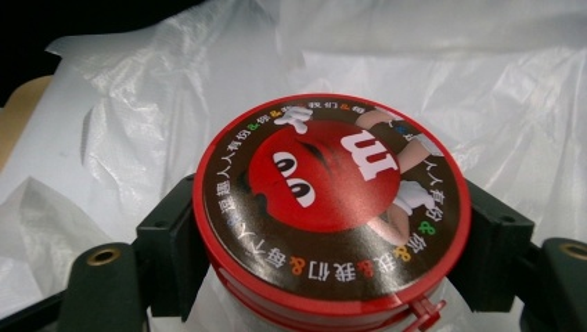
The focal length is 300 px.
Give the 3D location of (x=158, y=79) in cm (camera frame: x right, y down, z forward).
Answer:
(-10.4, -6.8, 23.3)

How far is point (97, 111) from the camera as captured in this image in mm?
208

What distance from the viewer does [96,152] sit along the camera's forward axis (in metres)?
0.18

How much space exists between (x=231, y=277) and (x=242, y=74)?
20.5cm

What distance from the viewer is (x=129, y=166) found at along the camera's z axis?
0.18 meters

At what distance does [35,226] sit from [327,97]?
0.525 ft

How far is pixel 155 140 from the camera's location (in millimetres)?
190

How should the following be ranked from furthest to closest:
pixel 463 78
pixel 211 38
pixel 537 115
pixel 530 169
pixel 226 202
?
pixel 211 38
pixel 463 78
pixel 537 115
pixel 530 169
pixel 226 202

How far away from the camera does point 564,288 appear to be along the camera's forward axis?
5.3 cm

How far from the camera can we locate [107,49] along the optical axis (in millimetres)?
261

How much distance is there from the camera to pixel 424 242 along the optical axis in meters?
0.07

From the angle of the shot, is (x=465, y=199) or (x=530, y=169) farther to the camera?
(x=530, y=169)

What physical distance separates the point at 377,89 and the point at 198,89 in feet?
0.44

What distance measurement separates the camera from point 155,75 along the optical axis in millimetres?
236

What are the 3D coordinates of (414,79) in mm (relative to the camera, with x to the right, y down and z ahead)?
(94, -68, 231)

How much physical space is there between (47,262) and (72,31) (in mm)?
238

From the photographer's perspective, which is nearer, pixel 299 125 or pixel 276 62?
pixel 299 125

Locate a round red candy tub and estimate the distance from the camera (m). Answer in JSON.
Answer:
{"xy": [332, 208], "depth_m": 0.068}
